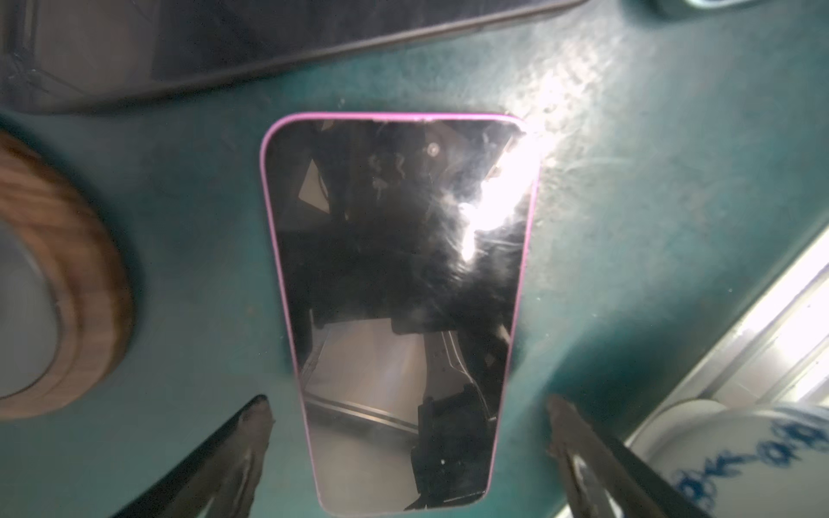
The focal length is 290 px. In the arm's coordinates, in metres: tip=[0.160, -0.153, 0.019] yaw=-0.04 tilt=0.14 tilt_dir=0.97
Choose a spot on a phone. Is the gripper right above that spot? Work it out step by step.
Phone: at (401, 197)
Where the gripper would land: (405, 392)
Offset right in the picture ≈ -0.001 m
Offset up in the picture ≈ 0.066 m
Picture right, in the arm's axes = (cos(yaw), sin(yaw)) = (cos(-0.04), sin(-0.04)) = (0.999, -0.040)
Picture up, in the arm's axes = (-sin(yaw), cos(yaw)) = (0.040, 0.999)
Move = offset right × picture right + offset up × picture up = -0.001 × (0.999, -0.040) + 0.066 × (0.040, 0.999) = (0.002, 0.066) m
Target = tip + move = (0.160, -0.153) + (0.002, 0.066) = (0.162, -0.087) m
Distance to move = √(0.002² + 0.066²) = 0.066 m
Lined up (within 0.02 m)? 0.066 ≥ 0.02, so no
